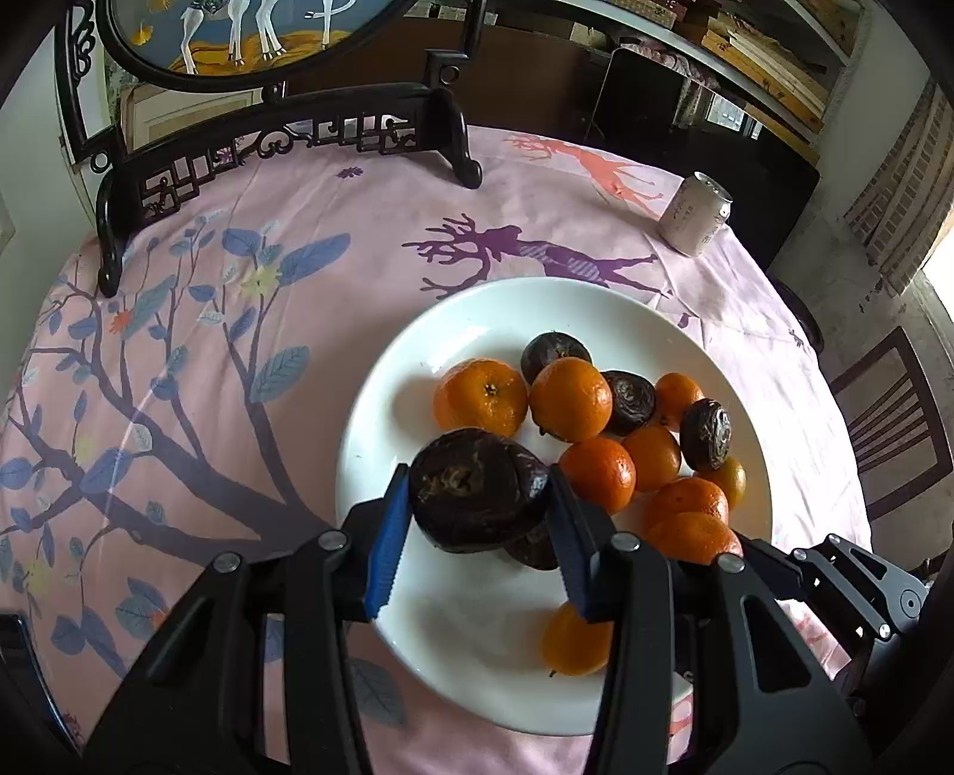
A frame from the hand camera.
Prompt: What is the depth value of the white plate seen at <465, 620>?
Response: Roughly 137 millimeters from the viewpoint.

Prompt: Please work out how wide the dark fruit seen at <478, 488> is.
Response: Close to 42 millimeters.

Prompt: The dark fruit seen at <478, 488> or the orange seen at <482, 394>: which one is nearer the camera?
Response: The dark fruit, I think.

